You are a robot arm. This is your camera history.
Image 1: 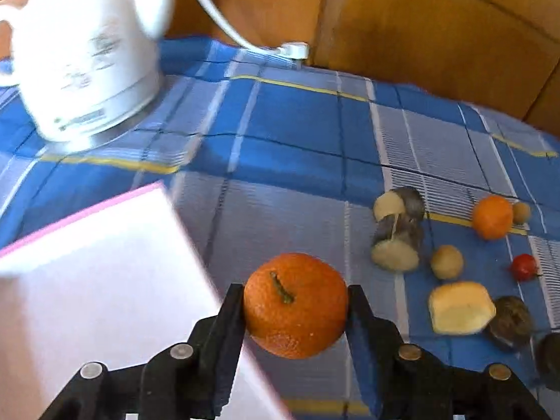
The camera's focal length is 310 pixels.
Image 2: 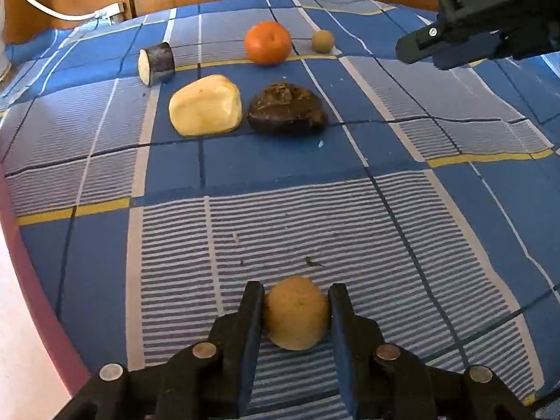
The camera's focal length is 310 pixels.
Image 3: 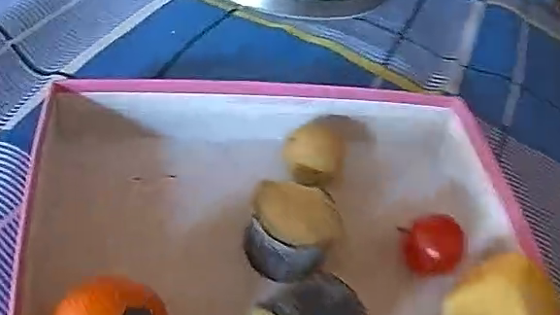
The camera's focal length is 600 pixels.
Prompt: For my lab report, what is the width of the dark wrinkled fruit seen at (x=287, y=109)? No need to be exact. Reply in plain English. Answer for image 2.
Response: For the dark wrinkled fruit seen at (x=287, y=109), the width is 48 millimeters.

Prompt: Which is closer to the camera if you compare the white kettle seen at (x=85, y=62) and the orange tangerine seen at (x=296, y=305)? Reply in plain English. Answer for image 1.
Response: Of the white kettle seen at (x=85, y=62) and the orange tangerine seen at (x=296, y=305), the camera is closer to the orange tangerine.

